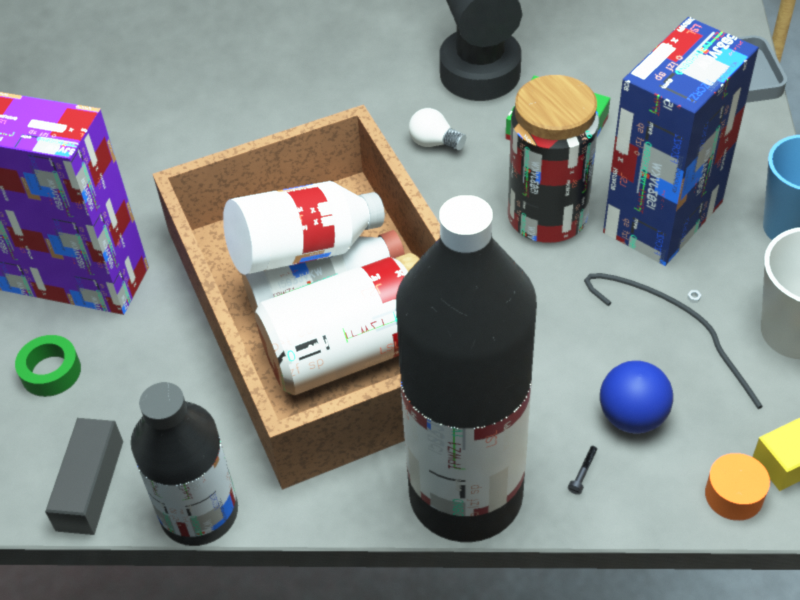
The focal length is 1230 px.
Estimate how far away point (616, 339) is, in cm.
103.0
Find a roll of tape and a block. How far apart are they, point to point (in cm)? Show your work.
Roll of tape: pixel (54, 378), depth ~ 100.6 cm
Block: pixel (84, 476), depth ~ 92.9 cm
Gap in the image plane ~ 8.2 cm
Depth gap = 100.6 - 92.9 = 7.7 cm
Total distance = sqrt(gap in the image plane**2 + depth gap**2) = sqrt(8.2**2 + 7.7**2) = 11.2 cm
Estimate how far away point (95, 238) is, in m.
0.992
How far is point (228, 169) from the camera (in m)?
1.090
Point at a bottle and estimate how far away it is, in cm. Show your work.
Position in the image: (183, 467)
Edge pixels: (142, 476), (222, 450)
Apparent size = sqrt((222 - 142)**2 + (476 - 450)**2) = 84 px
Actual size ~ 5.8 cm
Depth = focal length * actual size / apparent size = 1230 * 5.8 / 84 = 84.9 cm
